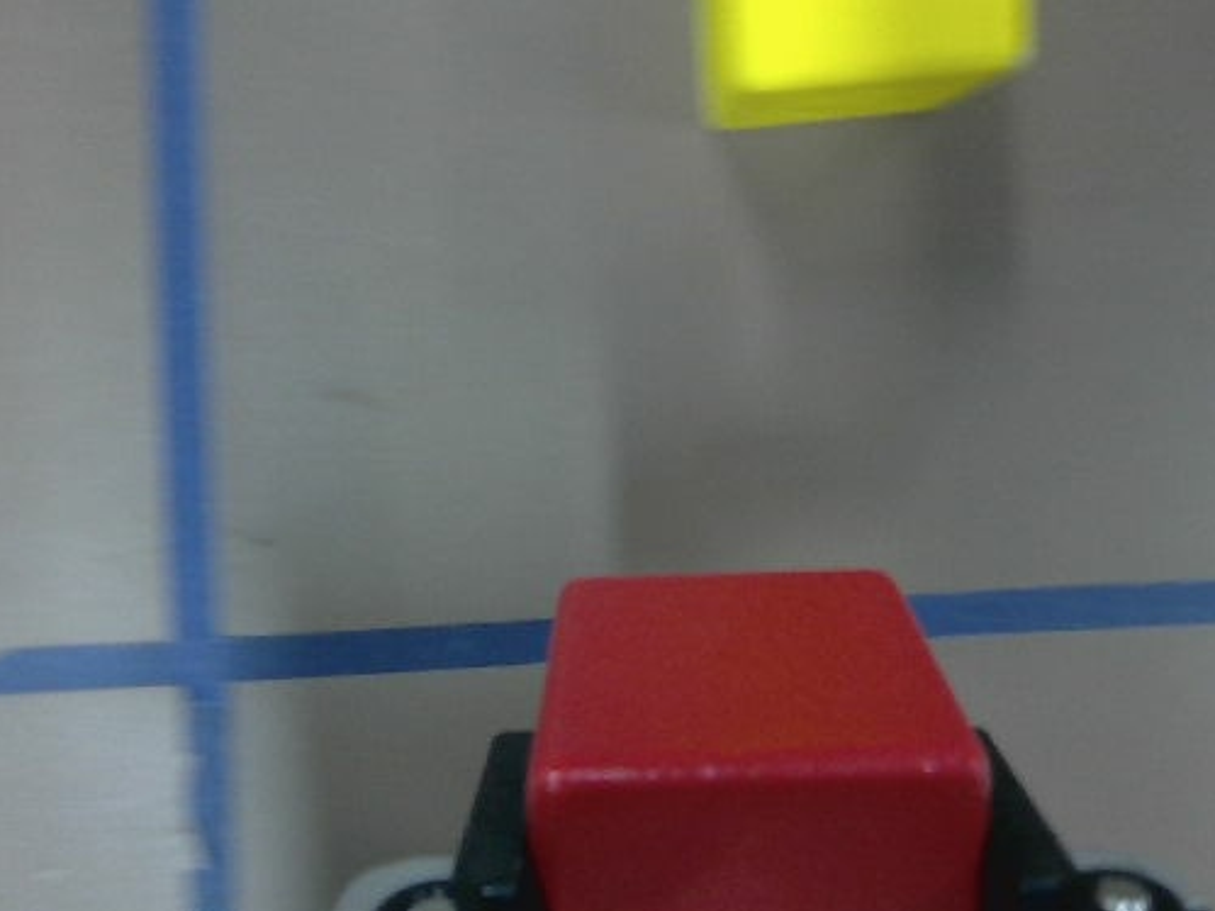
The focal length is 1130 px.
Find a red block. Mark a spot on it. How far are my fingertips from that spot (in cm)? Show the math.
Where the fingertips would meet: pixel (736, 792), depth ≈ 16.0 cm
Red block: pixel (758, 778), depth ≈ 12.3 cm
Ahead = object depth - fingertip depth = 12.3 - 16.0 = -3.7 cm
Right of the fingertips ≈ -0.1 cm
Down from the fingertips ≈ -1.5 cm
Distance = √(ahead² + right² + down²) = √((-3.7)² + (-0.1)² + (-1.5)²) = 4.0 cm
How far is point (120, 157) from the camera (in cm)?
23.1
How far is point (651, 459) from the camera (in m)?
0.242
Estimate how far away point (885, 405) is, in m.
0.244
